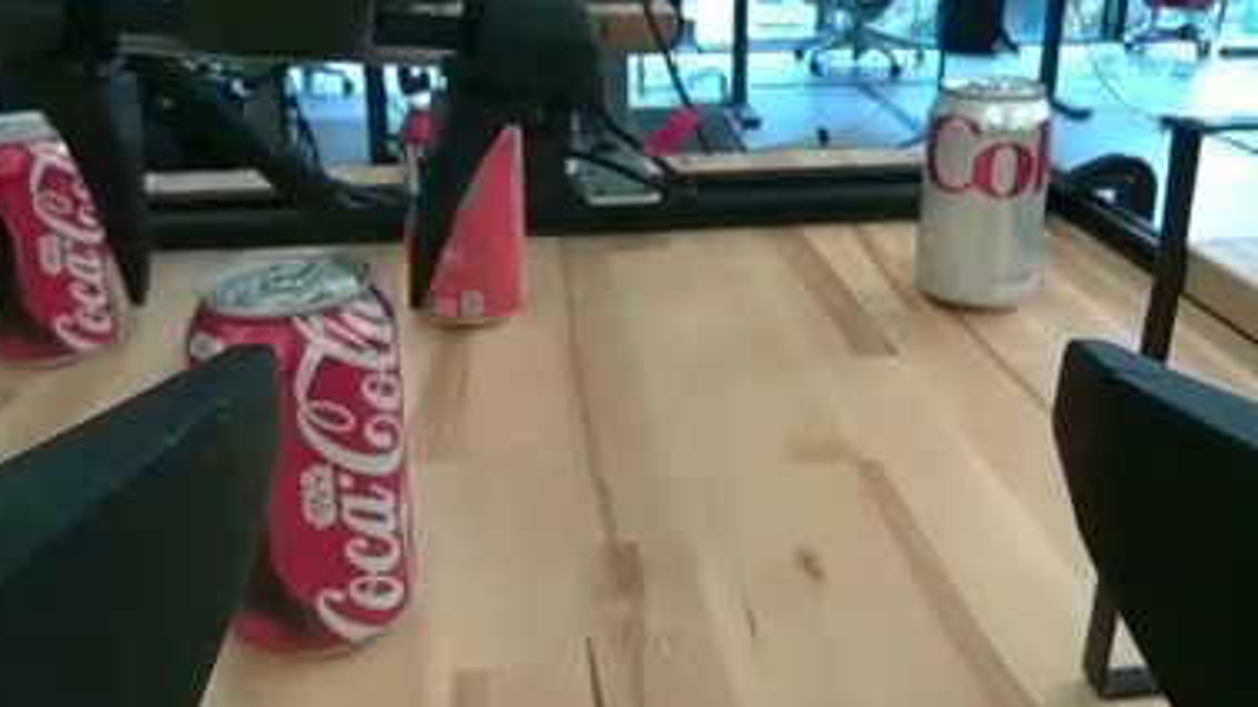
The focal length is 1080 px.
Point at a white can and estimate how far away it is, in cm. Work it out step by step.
Position in the image: (986, 138)
Opposite edges: (975, 306), (993, 80)
Size in pixels = √((993 − 975)² + (306 − 80)²) = 227 px
Actual size ≈ 12.8 cm
Depth = focal length × actual size / size in pixels = 1080 × 12.8 / 227 = 60.9 cm
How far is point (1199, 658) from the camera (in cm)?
9.2
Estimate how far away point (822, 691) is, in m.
0.346
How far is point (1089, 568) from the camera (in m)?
0.390
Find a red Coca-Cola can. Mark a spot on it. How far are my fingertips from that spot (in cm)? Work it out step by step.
Where the fingertips would meet: pixel (699, 401), depth ≈ 10.9 cm
Red Coca-Cola can: pixel (298, 305), depth ≈ 33.1 cm
Ahead = object depth − fingertip depth = 33.1 − 10.9 = 22.2 cm
Right of the fingertips ≈ -10.2 cm
Down from the fingertips ≈ 0.9 cm
Distance = √(ahead² + right² + down²) = √(22.2² + (-10.2)² + 0.9²) = 24.4 cm
